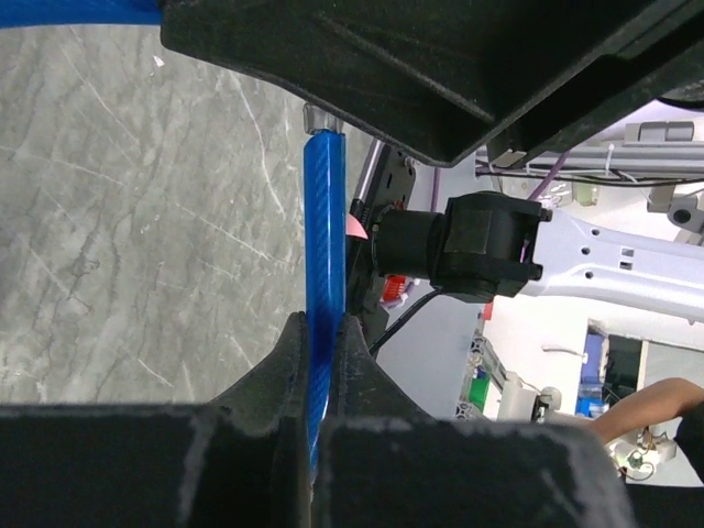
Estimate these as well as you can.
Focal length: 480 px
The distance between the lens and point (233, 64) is 113 mm.
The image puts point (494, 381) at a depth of 1027 mm.
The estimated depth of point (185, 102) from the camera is 259 mm.
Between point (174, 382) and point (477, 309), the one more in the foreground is point (174, 382).
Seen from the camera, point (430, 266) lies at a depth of 413 mm.
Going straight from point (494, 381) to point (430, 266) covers 706 mm.
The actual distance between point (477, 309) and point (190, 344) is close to 661 mm.
